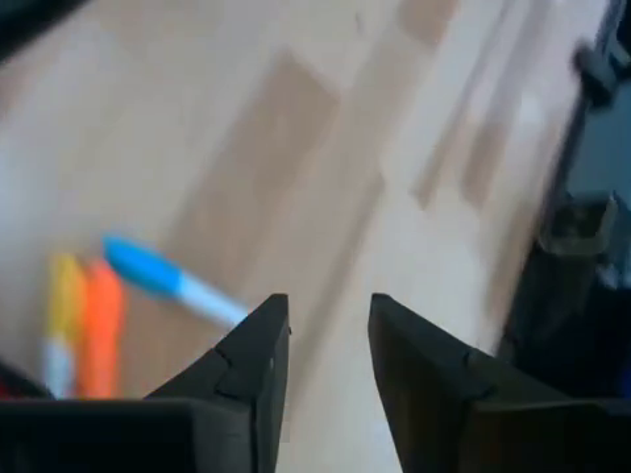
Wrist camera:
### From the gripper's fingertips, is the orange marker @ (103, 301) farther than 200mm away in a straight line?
Nope.

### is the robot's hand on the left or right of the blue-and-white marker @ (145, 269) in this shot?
right

